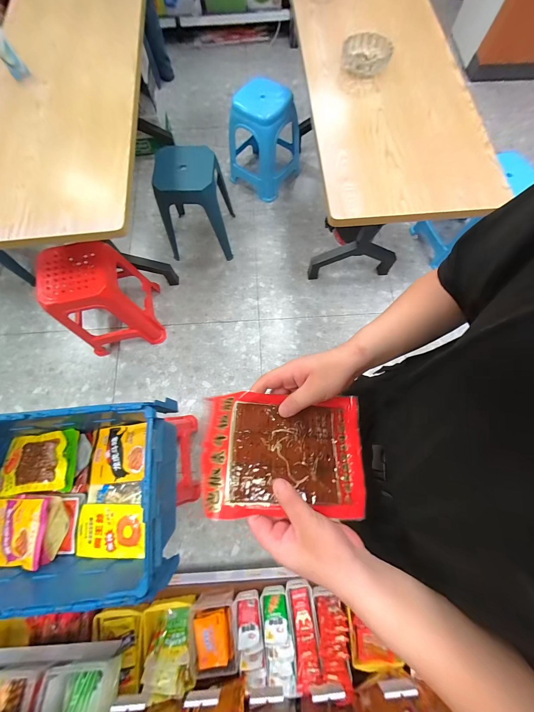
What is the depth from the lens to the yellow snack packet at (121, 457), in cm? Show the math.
Edge pixels: (118, 425), (118, 483)
Actual span parallel to the image plane ≈ 17.4 cm
Span in the image = 483 - 425 = 58 px
Focal length ≈ 270 px
Depth = focal length × actual span / span in the image = 270 × 17.4 / 58 = 81.0 cm
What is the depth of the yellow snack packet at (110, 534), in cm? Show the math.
Edge pixels: (76, 531), (145, 531)
Actual span parallel to the image plane ≈ 19.1 cm
Span in the image = 145 - 76 = 69 px
Depth = focal length × actual span / span in the image = 270 × 19.1 / 69 = 74.7 cm
